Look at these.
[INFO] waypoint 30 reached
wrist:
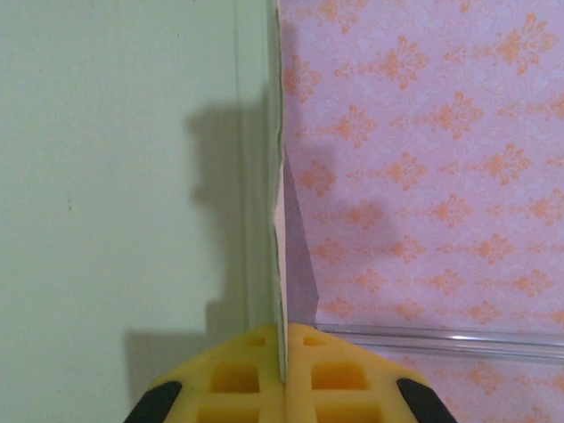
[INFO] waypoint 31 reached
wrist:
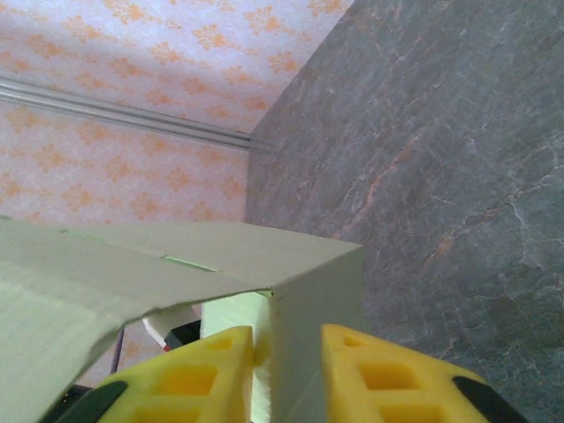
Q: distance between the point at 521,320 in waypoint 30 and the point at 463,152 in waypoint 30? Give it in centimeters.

~34.0 centimeters

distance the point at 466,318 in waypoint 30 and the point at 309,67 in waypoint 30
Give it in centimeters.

~50.3 centimeters

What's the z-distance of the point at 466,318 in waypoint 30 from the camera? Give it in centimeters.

~60.8 centimeters

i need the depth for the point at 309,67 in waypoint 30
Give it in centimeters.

~42.3 centimeters

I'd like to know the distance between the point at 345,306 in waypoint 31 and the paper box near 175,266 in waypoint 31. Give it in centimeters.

~9.3 centimeters

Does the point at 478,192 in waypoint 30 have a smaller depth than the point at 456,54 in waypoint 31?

no

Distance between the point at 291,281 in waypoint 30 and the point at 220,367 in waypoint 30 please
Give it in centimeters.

~42.4 centimeters

